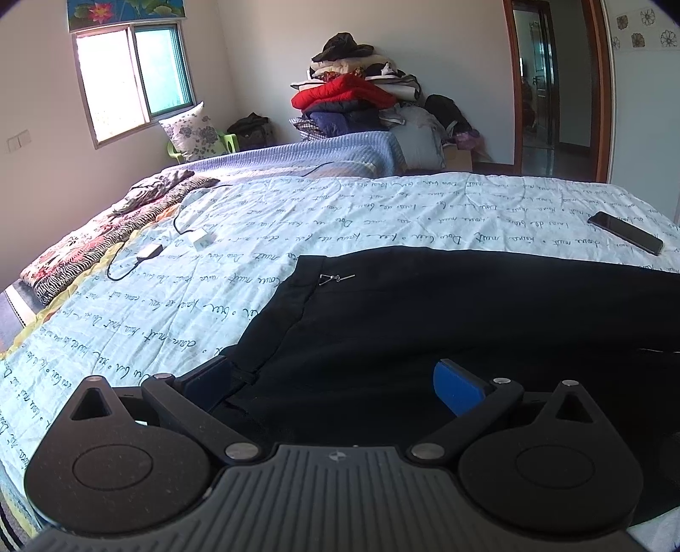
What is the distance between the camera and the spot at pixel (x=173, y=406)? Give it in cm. Approximately 7.5 cm.
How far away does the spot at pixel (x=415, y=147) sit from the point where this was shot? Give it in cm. About 195.7 cm.
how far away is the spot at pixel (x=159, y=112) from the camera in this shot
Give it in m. About 2.221 m from the camera.
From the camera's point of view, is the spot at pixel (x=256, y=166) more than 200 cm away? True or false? False.
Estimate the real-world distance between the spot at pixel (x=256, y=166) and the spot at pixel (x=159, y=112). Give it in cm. It comes to 177.0 cm.
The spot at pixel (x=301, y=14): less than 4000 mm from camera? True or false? True.
